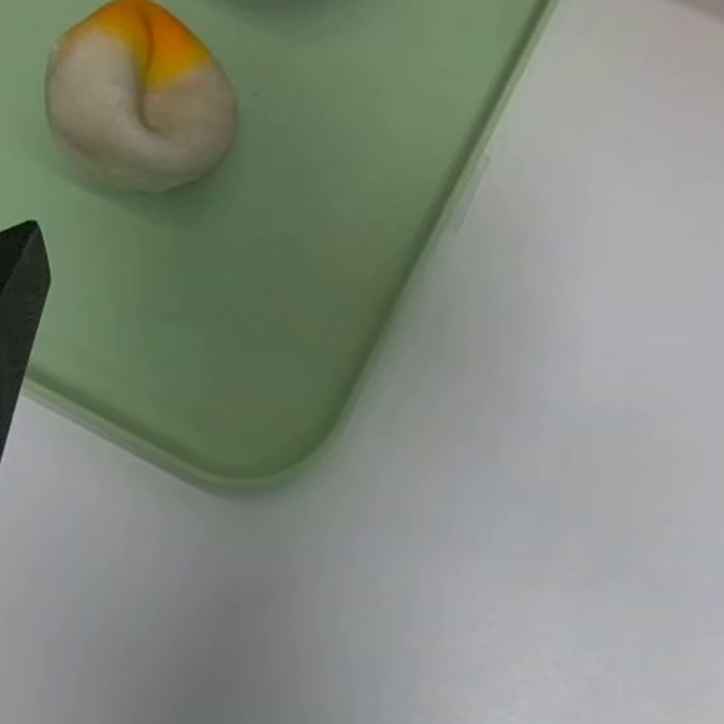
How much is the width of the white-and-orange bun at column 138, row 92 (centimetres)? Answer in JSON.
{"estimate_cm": 6}

